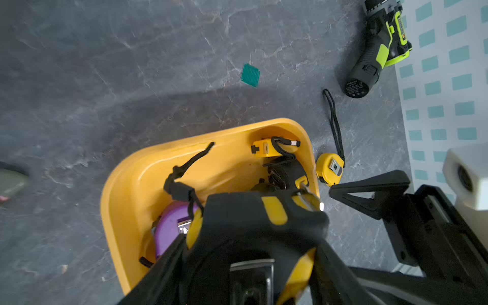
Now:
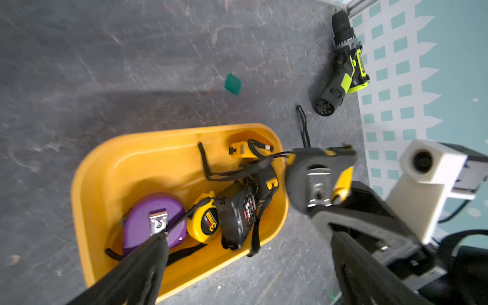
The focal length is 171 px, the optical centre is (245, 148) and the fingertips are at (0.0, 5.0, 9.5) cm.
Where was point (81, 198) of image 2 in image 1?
[109, 214]
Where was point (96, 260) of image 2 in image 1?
[131, 270]
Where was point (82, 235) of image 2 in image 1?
[115, 248]
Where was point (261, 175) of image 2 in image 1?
[288, 173]
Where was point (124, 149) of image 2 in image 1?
[147, 160]
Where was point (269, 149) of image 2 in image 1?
[296, 144]
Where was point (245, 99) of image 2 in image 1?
[265, 90]
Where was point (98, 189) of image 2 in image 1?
[127, 200]
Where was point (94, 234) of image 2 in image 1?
[127, 245]
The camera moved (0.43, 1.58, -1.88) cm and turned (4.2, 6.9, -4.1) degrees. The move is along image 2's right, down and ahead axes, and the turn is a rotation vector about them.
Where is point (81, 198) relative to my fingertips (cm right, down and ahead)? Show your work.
Same point in image 1: (109, 214)
Lens distortion: small
With the camera's turn undone = (109, 214) rotated by (-4.2, -6.9, 4.1) degrees = (60, 225)
Parallax in y = 225 - 198 = 27 px
Pixels from centre = 225 - 148 = 77 px
Depth = (focal length * move down - pixels from centre * move ahead) / parallax = (171 * 1.58 - 77 * (-1.88)) / 27 = (270.18 - (-144.76)) / 27 = 414.94 / 27 = 15.4 cm
Right of the camera: about -14.9 cm
Down from the camera: about 4.2 cm
From the fingertips = (right, down, depth) - fingertips = (-14.9, 4.2, 15.4) - (0.0, 5.0, 9.5) = (-14.9, -0.8, 5.9) cm
Would closing now pinch that exact spot? no
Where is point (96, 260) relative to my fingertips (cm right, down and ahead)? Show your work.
Same point in image 1: (131, 270)
Lens distortion: small
With the camera's turn undone = (131, 270) rotated by (-4.2, -6.9, 4.1) degrees = (79, 293)
Parallax in y = 293 - 260 = 33 px
Pixels from centre = 293 - 148 = 145 px
Depth = (focal length * move down - pixels from centre * move ahead) / parallax = (171 * 1.58 - 145 * (-1.88)) / 33 = (270.18 - (-272.6)) / 33 = 542.78 / 33 = 16.4 cm
Right of the camera: about -14.3 cm
Down from the camera: about 10.0 cm
From the fingertips = (right, down, depth) - fingertips = (-14.3, 10.0, 16.4) - (0.0, 5.0, 9.5) = (-14.3, 5.0, 6.9) cm
Would closing now pinch that exact spot? no
